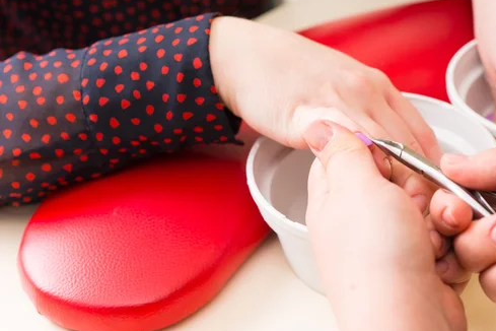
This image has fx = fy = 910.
For this image, determine the depth of the red leather cushion at column 199, row 201. Measure in m. Return JSON.
Answer:
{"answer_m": 0.531}
Calculate the distance from the white ceramic bowl at column 293, row 179 to the red leather cushion at column 199, row 201. Measure in m. Return JSON.
Answer:
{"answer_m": 0.059}
Looking at this photo, what's the depth of the white ceramic bowl at column 293, row 179, in m? Return JSON.
Answer:
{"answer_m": 0.550}
In this image, is pixel column 135, row 287 over 0.2 m away from the camera? Return JSON.
Answer:
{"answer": true}
How far away from the viewer does pixel column 219, row 254 sit, in m? Return JSON.
Answer:
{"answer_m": 0.504}
Kindly provide the distance between pixel column 135, row 287 and pixel column 219, row 254. Measure in m. Return JSON.
Answer:
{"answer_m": 0.049}
Is pixel column 138, row 287 at less than 0.7 m from the camera? Return JSON.
Answer:
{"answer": true}
